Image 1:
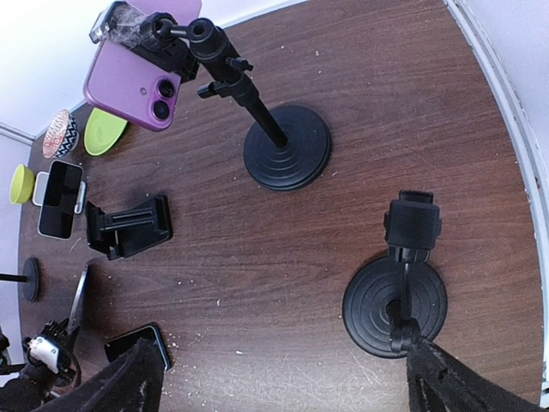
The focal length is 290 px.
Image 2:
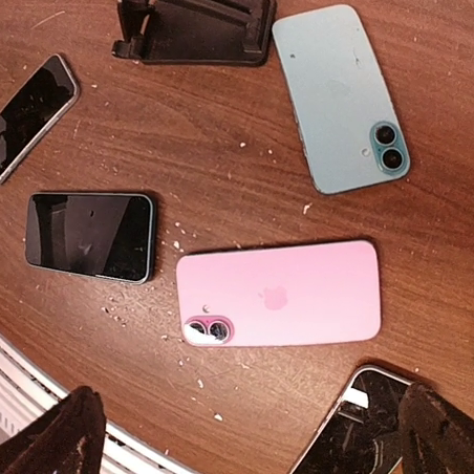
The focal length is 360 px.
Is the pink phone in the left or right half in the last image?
right

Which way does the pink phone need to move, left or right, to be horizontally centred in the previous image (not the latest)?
right

